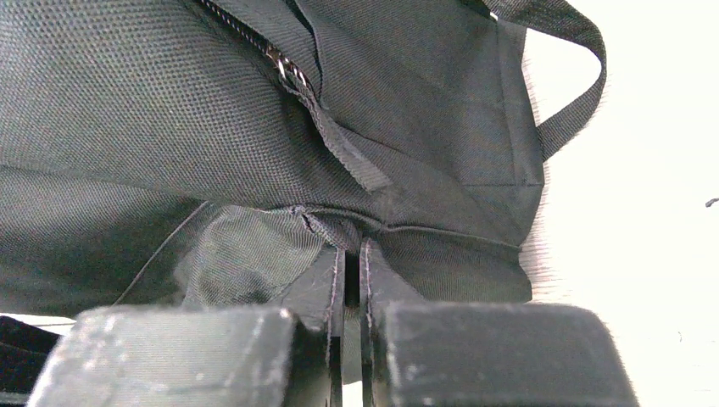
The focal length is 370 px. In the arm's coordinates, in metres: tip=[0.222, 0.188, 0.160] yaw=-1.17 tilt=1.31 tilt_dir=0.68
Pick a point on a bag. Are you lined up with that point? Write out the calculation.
Bag: at (213, 128)
Where the gripper would land, going straight down: (354, 246)
Offset right in the picture ~ 0.011 m, after correcting for the viewing angle (in raw pixels, the point is left of the landing spot)
Offset up in the picture ~ 0.023 m
Picture right, in the arm's axes = (cos(yaw), sin(yaw)) = (cos(-1.17), sin(-1.17)) = (0.390, -0.921)
Picture up, in the arm's axes = (-sin(yaw), cos(yaw)) = (0.921, 0.390)
Move = offset right * picture right + offset up * picture up = 0.011 * (0.390, -0.921) + 0.023 * (0.921, 0.390) = (0.025, -0.001) m
Goal = tip + move = (0.222, 0.188) + (0.025, -0.001) = (0.247, 0.187) m
Length of the move = sqrt(0.025**2 + (-0.001)**2) = 0.025 m
Lined up (within 0.02 m)? 0.025 >= 0.02, so no
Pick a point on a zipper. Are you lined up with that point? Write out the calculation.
Zipper: at (272, 55)
Where the gripper would land, going straight down: (354, 246)
Offset right in the picture ~ 0.023 m, after correcting for the viewing angle (in raw pixels, the point is left of the landing spot)
Offset up in the picture ~ 0.046 m
Picture right, in the arm's axes = (cos(yaw), sin(yaw)) = (cos(-1.17), sin(-1.17)) = (0.390, -0.921)
Picture up, in the arm's axes = (-sin(yaw), cos(yaw)) = (0.921, 0.390)
Move = offset right * picture right + offset up * picture up = 0.023 * (0.390, -0.921) + 0.046 * (0.921, 0.390) = (0.051, -0.003) m
Goal = tip + move = (0.222, 0.188) + (0.051, -0.003) = (0.273, 0.185) m
Length of the move = sqrt(0.051**2 + (-0.003)**2) = 0.051 m
Lined up (within 0.02 m)? 0.051 >= 0.02, so no
